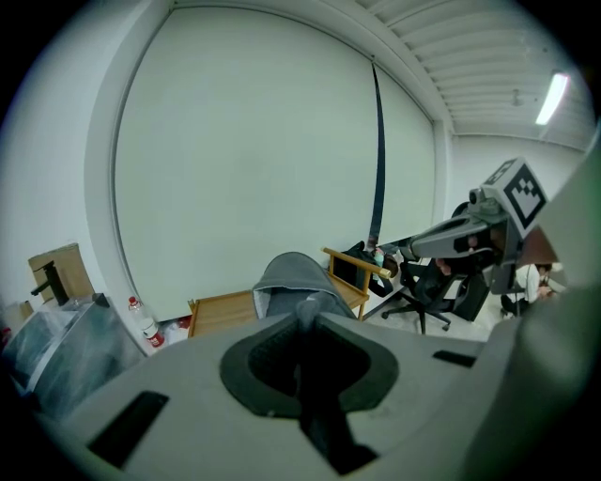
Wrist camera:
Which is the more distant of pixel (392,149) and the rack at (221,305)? pixel (392,149)
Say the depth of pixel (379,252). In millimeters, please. 1061 mm
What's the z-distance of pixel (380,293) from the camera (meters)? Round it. 0.91 m
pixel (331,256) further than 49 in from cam no
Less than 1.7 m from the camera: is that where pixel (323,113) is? yes
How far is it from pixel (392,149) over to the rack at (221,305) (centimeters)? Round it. 175 cm
